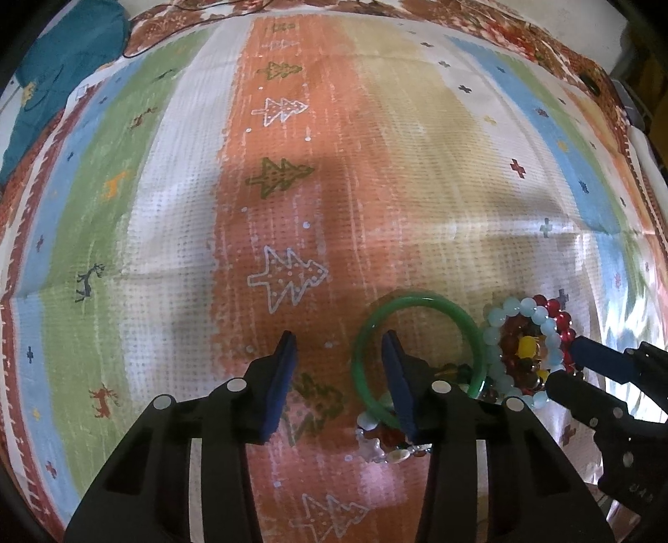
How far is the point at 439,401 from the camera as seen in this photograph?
70 mm

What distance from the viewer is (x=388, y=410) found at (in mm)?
112

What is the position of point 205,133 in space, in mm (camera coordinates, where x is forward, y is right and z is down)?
(152, -99, -107)

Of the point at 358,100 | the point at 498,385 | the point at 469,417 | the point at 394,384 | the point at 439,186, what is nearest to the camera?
the point at 469,417

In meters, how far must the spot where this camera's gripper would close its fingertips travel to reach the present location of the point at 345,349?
0.007

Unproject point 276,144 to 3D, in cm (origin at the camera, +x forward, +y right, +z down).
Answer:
(15.3, -4.2, -8.8)

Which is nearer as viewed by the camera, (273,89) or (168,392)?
(168,392)

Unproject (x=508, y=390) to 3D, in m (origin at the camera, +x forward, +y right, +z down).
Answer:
(0.116, 0.100, 0.068)

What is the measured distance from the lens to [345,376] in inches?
4.76

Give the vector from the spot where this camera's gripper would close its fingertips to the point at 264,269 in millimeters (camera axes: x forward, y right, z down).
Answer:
(0, -39, -38)

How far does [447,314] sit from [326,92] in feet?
0.626

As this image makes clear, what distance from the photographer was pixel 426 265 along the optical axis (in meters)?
0.138

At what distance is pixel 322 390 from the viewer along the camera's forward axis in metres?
0.117

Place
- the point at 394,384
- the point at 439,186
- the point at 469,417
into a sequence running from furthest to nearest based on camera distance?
the point at 439,186, the point at 394,384, the point at 469,417

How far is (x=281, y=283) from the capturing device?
130 millimetres

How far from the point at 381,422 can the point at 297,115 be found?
0.206 meters

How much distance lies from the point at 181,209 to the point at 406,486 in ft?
0.689

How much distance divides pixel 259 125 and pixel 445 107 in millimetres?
160

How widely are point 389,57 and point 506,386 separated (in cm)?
31.9

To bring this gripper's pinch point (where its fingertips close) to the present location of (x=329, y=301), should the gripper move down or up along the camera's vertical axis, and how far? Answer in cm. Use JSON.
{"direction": "up", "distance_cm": 2.1}

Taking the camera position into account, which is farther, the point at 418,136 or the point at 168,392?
the point at 418,136

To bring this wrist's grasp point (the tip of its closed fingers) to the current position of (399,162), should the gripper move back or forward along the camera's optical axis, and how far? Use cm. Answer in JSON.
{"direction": "forward", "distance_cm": 2.5}

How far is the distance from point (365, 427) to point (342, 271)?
8.1cm

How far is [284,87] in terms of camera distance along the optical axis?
0.171 m

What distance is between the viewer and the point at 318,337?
0.412 ft

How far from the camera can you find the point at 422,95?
182mm
